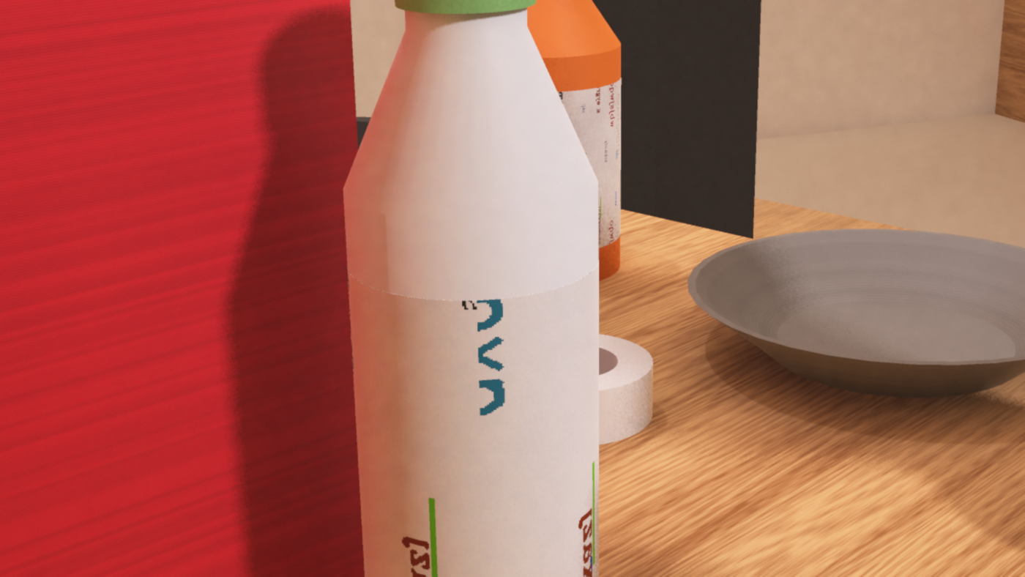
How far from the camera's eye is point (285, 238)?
1.162ft

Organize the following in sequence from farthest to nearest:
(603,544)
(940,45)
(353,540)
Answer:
(940,45), (603,544), (353,540)

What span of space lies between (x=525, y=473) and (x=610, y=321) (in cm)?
27.7

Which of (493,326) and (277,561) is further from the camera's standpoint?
(277,561)

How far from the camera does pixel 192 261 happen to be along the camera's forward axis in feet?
1.111

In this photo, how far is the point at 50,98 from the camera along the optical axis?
307 mm

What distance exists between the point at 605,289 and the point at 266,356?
29.4 cm

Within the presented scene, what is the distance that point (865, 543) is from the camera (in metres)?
0.421

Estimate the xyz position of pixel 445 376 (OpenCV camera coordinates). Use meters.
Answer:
(-0.014, 0.018, 0.316)

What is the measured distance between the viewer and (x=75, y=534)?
334 millimetres

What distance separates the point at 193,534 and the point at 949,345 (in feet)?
1.022

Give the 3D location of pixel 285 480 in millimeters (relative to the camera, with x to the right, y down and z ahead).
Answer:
(-56, 48, 371)

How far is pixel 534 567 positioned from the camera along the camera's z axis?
1.091 ft

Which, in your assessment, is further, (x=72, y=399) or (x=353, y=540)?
(x=353, y=540)

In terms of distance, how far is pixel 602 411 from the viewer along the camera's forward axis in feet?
1.588

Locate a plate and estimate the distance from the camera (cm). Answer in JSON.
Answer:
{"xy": [876, 307], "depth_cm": 59.5}

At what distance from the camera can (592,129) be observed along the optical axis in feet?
2.042

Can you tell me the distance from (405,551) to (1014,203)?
391.7cm
